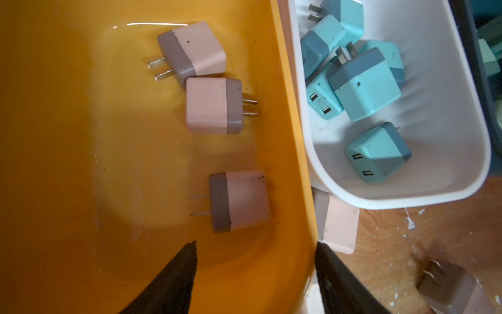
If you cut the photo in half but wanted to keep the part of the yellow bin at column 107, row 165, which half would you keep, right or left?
left
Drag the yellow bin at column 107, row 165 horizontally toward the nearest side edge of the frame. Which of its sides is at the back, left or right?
right
